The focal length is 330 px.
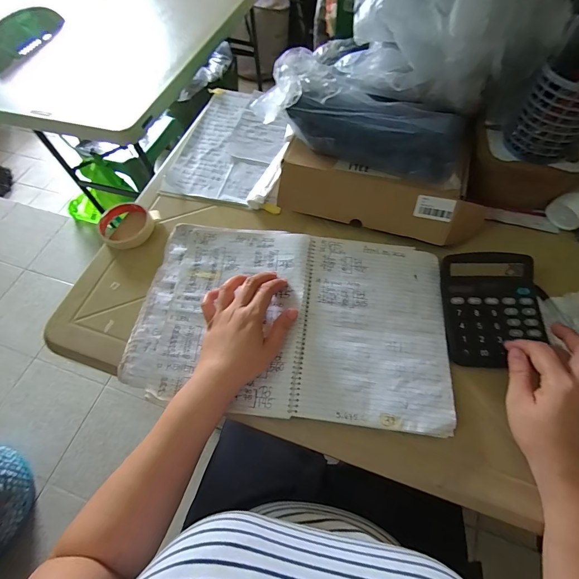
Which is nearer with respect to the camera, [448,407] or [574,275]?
[448,407]

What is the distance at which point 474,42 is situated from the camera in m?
0.369

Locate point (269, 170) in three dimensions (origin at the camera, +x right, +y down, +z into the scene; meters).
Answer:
(-0.033, -0.200, 0.551)

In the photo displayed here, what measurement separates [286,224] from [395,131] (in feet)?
0.676

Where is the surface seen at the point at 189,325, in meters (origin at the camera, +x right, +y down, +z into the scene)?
(-0.133, 0.048, 0.440)

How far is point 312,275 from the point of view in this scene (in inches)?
17.91

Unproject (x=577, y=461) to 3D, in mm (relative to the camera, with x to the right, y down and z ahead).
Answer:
(259, 154, 295)

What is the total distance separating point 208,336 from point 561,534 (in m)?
0.394

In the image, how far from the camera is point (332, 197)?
0.504 m

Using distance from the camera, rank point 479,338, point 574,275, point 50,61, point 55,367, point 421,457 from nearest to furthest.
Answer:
point 421,457, point 479,338, point 574,275, point 55,367, point 50,61

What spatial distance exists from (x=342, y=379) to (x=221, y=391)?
14.2cm

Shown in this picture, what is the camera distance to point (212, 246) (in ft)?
1.620

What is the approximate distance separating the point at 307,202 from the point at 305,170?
1.92 inches

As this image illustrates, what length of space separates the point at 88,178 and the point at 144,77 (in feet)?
2.614

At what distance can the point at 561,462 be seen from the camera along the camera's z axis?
29.7 centimetres

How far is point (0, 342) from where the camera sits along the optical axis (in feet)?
3.822

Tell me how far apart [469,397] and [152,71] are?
2177 mm

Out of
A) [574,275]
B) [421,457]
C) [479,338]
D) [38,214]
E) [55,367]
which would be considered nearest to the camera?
[421,457]

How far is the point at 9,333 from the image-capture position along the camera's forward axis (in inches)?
46.32

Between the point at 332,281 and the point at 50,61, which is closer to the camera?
the point at 332,281

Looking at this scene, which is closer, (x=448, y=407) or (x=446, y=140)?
(x=448, y=407)

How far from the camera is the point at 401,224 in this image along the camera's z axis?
19.13 inches

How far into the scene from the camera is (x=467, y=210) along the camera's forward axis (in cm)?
45.9
